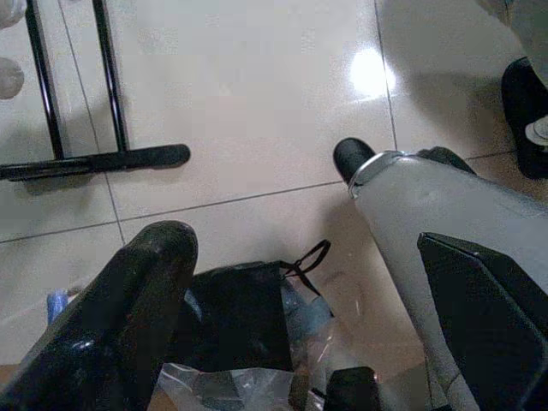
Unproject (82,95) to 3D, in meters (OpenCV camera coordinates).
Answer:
(-0.382, -0.216, 0.669)

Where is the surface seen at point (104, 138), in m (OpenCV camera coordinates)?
(-0.349, -0.136, 0.689)

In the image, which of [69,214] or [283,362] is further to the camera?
[69,214]

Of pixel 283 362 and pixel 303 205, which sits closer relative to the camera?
pixel 283 362

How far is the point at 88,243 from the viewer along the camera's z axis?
29.84 inches

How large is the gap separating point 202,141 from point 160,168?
0.351ft

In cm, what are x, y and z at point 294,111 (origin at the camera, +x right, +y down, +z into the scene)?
(3.1, -17.0, 62.4)

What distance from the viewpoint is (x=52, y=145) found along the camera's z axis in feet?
2.233

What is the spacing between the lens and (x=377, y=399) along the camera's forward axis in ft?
2.077

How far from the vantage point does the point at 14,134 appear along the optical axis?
2.329 feet

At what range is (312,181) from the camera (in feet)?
2.130

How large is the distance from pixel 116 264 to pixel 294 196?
23.33 inches

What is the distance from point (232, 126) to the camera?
25.43 inches

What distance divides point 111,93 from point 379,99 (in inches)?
19.50

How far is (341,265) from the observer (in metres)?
0.664

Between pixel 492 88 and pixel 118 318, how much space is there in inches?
26.24

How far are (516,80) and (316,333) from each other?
0.532m

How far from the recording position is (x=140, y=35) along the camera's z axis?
0.631m

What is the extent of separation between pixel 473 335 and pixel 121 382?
0.075 meters

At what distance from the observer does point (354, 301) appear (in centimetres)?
67.4

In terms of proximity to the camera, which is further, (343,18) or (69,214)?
(69,214)
